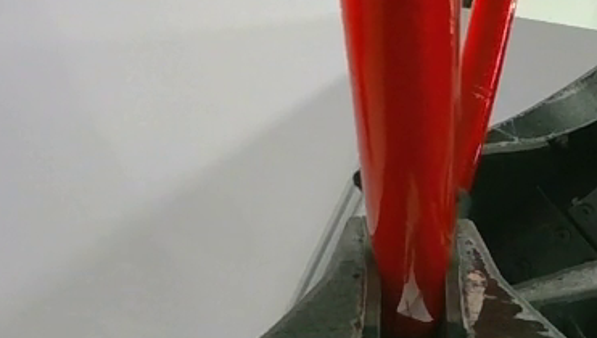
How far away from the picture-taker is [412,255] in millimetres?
107

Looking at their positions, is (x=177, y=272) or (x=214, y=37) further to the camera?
(x=177, y=272)

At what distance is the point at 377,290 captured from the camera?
10.7cm

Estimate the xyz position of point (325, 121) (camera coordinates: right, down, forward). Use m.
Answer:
(0.046, -0.075, 1.109)

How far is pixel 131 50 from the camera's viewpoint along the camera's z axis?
33.21 inches

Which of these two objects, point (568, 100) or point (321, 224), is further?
point (321, 224)

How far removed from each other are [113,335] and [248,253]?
22.1cm

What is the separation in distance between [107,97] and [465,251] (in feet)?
2.520

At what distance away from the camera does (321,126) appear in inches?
43.47

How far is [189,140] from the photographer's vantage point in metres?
0.936

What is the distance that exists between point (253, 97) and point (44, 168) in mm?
293

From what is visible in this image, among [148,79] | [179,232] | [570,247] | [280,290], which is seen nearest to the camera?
[570,247]

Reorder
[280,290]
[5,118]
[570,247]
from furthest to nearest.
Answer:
[280,290] > [5,118] > [570,247]

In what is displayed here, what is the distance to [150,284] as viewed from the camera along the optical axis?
3.131 feet

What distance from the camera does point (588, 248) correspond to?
224 millimetres

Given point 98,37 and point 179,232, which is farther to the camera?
point 179,232

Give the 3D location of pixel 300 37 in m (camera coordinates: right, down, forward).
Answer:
(0.005, -0.190, 1.020)

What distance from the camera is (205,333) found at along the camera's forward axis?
3.432 ft

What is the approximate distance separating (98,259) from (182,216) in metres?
0.120

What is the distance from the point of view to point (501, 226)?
0.778 feet

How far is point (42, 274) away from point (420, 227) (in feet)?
2.651

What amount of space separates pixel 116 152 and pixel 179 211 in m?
0.131

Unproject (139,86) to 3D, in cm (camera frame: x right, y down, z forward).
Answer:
(-18.3, -9.8, 86.2)
